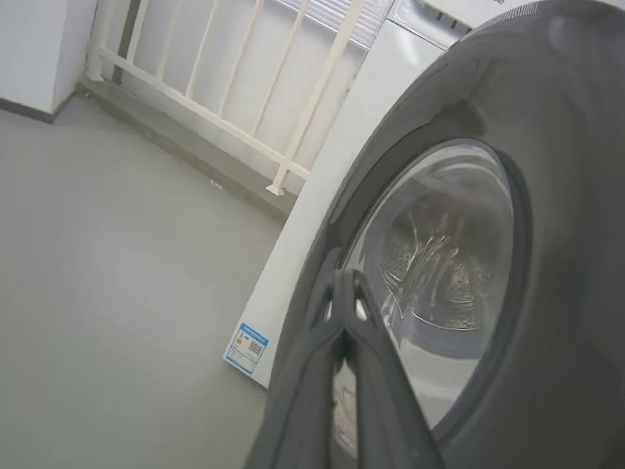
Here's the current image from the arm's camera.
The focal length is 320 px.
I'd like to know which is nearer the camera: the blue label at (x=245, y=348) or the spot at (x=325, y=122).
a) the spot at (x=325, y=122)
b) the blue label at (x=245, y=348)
b
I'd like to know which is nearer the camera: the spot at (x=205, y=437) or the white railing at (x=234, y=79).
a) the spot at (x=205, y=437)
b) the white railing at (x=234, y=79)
a
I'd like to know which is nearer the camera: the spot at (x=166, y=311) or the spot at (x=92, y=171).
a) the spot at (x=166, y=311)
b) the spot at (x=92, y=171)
a
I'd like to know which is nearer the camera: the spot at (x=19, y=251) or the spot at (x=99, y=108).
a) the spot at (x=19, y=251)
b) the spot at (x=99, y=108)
a
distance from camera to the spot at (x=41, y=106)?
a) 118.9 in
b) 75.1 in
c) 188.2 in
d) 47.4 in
d
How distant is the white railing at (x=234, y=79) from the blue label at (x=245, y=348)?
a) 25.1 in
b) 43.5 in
b
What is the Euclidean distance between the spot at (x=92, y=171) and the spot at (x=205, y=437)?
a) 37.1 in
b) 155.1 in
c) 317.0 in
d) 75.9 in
a
